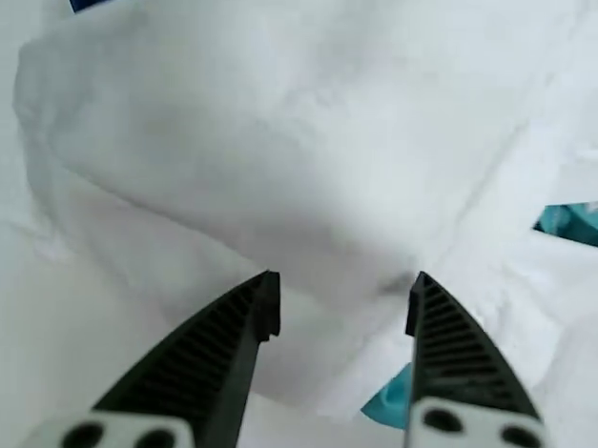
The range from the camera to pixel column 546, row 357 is 0.187 meters.
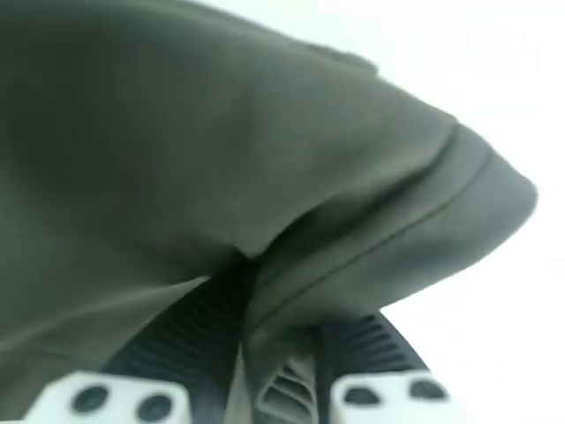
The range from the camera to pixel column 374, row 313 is 0.103 meters.
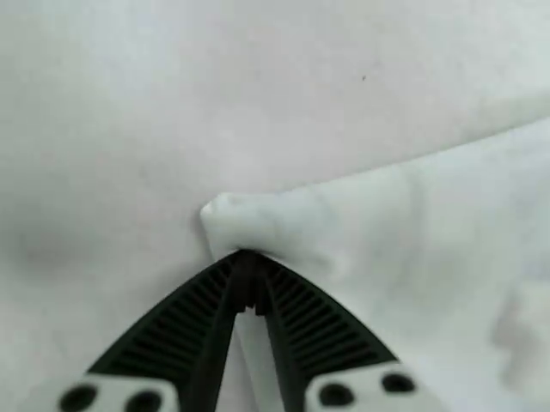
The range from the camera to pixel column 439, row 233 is 0.123 meters.
